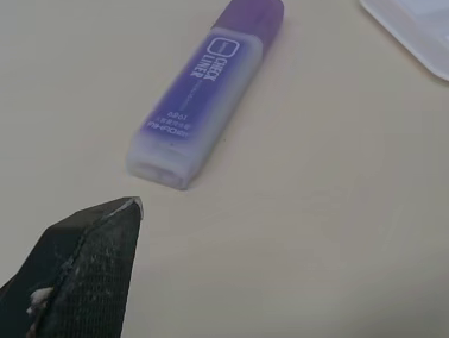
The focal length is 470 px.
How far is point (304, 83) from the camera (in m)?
0.20
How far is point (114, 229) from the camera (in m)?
0.09
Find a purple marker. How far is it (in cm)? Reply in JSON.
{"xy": [206, 85], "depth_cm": 17.7}
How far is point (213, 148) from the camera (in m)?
0.17
